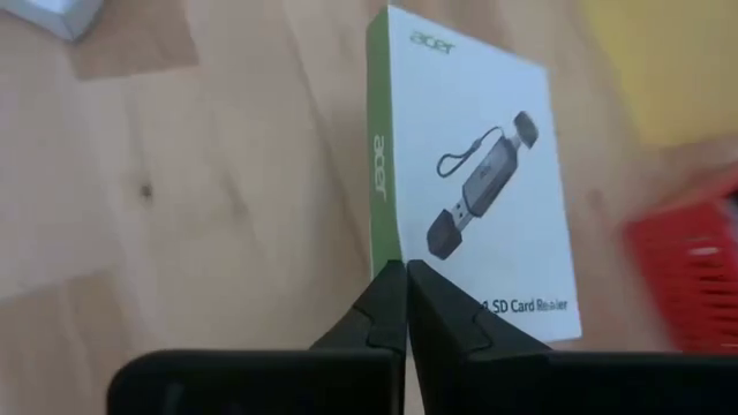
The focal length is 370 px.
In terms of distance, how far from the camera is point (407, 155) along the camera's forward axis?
119 millimetres

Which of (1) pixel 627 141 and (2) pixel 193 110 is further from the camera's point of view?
(1) pixel 627 141

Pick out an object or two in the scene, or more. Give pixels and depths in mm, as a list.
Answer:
- white box [484, 173]: 133 mm

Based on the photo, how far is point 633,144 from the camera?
0.242 meters

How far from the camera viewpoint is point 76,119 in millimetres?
143

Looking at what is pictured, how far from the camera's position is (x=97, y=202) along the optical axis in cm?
14.0

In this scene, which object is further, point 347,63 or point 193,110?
point 347,63

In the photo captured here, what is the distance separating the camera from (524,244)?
5.31 inches

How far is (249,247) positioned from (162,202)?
38 millimetres

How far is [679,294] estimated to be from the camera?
196 millimetres

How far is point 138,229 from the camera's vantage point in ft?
0.470

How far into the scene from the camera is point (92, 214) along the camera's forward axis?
0.139 metres

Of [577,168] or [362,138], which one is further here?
[577,168]

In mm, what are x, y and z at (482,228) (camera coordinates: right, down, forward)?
(38, 7, 128)

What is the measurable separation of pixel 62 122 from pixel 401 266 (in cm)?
14.2

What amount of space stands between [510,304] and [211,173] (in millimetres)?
127

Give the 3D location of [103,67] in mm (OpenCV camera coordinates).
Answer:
(-108, -57, 150)

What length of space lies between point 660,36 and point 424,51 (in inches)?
9.89
